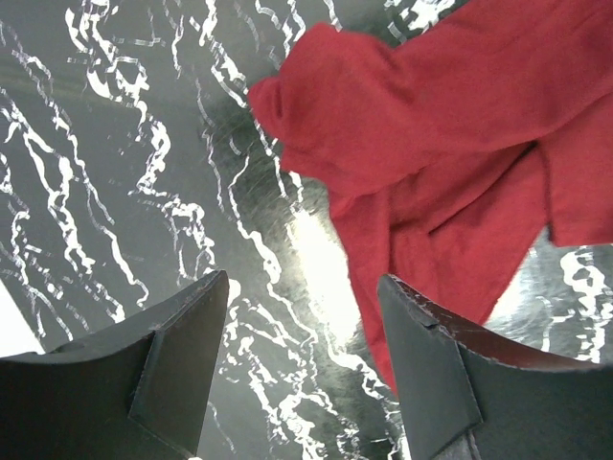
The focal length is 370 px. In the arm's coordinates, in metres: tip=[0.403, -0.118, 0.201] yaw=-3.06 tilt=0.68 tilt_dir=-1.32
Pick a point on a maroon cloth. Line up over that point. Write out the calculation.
Maroon cloth: pixel (465, 162)
Spot straight below the gripper: (333, 218)
Error right in the image: about 0.106 m
Error up in the image: about 0.048 m
Image right, in the arm's axes = (cos(yaw), sin(yaw)) = (cos(-3.06), sin(-3.06)) = (-0.997, -0.082)
Image up, in the arm's axes = (-sin(yaw), cos(yaw)) = (0.082, -0.997)
Move = error right * image right + error up * image up = 0.106 * (-0.997, -0.082) + 0.048 * (0.082, -0.997) = (-0.102, -0.057) m
Target = tip + move = (0.403, -0.118) + (-0.102, -0.057) = (0.301, -0.175) m
Distance to move = sqrt((-0.102)^2 + (-0.057)^2) = 0.117 m
Already lined up (within 0.02 m)? 0.117 >= 0.02, so no
